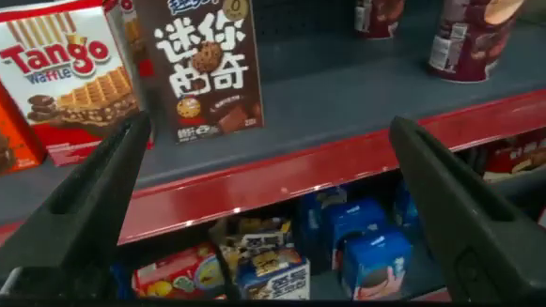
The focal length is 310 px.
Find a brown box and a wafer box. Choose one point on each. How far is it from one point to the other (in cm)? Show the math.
Brown box: at (192, 2), depth ≈ 23.8 cm
Wafer box: at (54, 44), depth ≈ 23.7 cm
Gap across the image ≈ 11.2 cm
Depth gap = 23.8 - 23.7 = 0.1 cm
Distance = sqrt(gap across the image^2 + depth gap^2) = sqrt(11.2^2 + 0.1^2) = 11.2 cm
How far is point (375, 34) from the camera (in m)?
0.487
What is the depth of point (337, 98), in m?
0.358
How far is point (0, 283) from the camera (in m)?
0.062
